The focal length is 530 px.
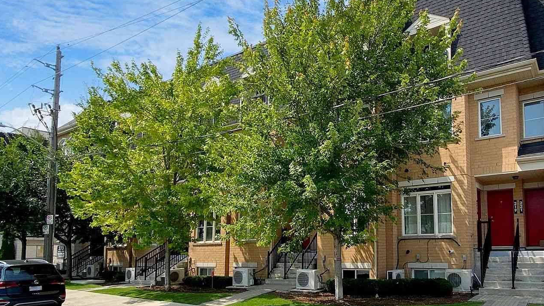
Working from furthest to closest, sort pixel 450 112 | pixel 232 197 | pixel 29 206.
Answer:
pixel 29 206 > pixel 450 112 > pixel 232 197

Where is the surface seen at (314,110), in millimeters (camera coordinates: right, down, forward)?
(1111, -1109, 13658)

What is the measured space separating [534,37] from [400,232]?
26.2 feet

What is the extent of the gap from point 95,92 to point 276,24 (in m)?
8.70

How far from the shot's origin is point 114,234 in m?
26.8

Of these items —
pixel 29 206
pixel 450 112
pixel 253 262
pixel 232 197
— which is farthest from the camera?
pixel 29 206

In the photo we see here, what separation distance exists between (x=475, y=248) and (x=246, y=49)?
32.0ft

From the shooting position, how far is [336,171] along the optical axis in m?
12.9

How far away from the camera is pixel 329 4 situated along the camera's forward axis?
14407 mm

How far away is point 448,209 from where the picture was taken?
1766cm

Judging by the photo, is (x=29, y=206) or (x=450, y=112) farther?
(x=29, y=206)

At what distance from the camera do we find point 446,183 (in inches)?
693

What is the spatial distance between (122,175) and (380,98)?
8909 mm

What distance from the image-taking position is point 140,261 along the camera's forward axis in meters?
26.0

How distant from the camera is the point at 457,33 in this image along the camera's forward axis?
56.1 feet

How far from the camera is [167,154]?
60.3 ft

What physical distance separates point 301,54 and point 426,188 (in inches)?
293

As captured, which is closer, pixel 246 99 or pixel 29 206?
pixel 246 99

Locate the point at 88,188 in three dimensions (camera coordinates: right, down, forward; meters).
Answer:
(-6.27, 1.22, 18.28)

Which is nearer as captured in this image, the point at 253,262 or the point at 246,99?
the point at 246,99

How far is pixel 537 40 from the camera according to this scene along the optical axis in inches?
672

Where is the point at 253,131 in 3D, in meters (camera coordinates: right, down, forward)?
(-0.49, -0.56, 13.81)

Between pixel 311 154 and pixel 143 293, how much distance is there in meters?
10.0
